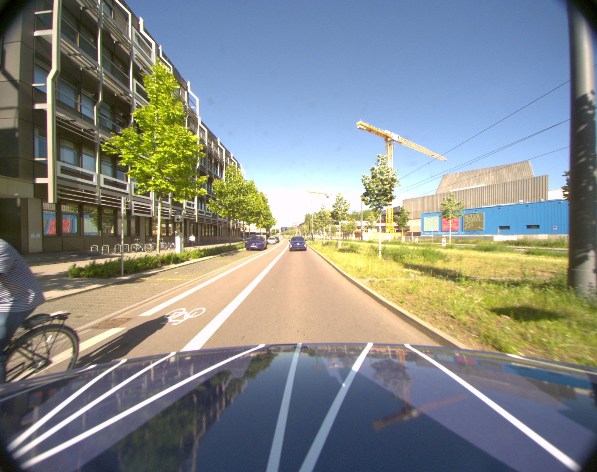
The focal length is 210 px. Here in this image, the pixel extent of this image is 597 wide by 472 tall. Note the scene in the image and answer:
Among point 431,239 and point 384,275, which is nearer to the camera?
point 384,275

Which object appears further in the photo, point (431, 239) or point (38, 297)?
point (431, 239)

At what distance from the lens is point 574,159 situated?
3998 millimetres

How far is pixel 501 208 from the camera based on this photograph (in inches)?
1902

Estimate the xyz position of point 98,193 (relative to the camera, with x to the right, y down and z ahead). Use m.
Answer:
(-13.27, -2.94, 13.79)

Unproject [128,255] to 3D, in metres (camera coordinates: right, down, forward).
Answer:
(-12.52, 1.25, 15.33)

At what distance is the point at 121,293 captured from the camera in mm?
6495

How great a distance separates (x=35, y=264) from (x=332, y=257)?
14766 mm

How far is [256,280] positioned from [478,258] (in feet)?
42.5

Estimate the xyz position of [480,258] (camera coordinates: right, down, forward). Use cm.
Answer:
(1097, 120, 1269)

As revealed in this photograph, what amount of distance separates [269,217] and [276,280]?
3411 centimetres

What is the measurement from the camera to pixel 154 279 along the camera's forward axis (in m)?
8.41

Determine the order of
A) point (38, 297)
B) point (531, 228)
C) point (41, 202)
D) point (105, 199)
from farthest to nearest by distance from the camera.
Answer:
point (531, 228) > point (105, 199) > point (41, 202) > point (38, 297)

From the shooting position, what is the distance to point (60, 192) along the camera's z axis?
12588 millimetres

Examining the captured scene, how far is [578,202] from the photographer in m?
3.93

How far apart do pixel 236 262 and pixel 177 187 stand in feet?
18.4

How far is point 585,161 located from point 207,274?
11.6m

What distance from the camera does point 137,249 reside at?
16.7m

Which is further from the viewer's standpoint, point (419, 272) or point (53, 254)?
point (53, 254)

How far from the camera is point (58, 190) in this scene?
11560 millimetres

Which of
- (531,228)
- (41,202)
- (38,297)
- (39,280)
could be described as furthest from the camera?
(531,228)

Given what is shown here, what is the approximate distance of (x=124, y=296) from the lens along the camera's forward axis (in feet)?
20.1

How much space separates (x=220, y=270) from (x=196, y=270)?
1238 mm
